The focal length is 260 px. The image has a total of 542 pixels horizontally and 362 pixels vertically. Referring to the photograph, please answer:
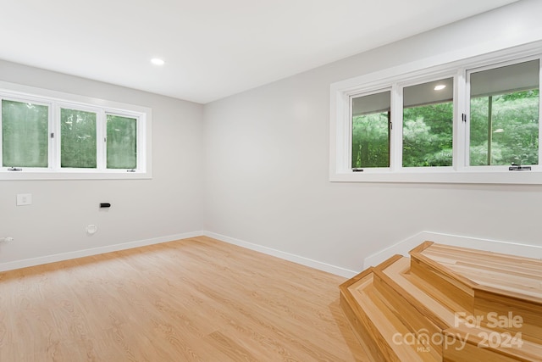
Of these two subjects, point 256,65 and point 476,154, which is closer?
point 476,154

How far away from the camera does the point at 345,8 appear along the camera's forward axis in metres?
2.20

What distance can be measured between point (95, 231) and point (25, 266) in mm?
817

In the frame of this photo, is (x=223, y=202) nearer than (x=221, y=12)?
No

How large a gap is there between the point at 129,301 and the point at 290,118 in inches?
112

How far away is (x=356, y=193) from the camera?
2.97 metres

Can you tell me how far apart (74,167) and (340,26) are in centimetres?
400

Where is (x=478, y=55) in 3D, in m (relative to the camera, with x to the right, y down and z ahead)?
(1.79, -1.09, 2.23)

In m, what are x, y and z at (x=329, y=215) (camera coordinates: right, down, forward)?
(0.72, 0.43, 3.20)

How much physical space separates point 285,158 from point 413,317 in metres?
2.45

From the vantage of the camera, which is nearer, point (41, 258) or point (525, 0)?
point (525, 0)

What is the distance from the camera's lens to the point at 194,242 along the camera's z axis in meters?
4.53

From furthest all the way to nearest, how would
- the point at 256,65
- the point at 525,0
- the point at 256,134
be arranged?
1. the point at 256,134
2. the point at 256,65
3. the point at 525,0

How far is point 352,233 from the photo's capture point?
9.82 feet

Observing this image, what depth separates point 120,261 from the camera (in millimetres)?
3521

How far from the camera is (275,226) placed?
381 centimetres

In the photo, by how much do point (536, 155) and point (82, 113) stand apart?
17.6 ft

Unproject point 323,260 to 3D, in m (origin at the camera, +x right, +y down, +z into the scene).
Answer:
(0.66, 1.01, 3.26)

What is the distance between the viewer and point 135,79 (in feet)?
12.4

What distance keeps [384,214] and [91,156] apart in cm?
420

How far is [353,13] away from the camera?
89.2 inches

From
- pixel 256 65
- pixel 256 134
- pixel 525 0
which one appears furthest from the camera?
pixel 256 134

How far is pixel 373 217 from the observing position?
2.84 metres
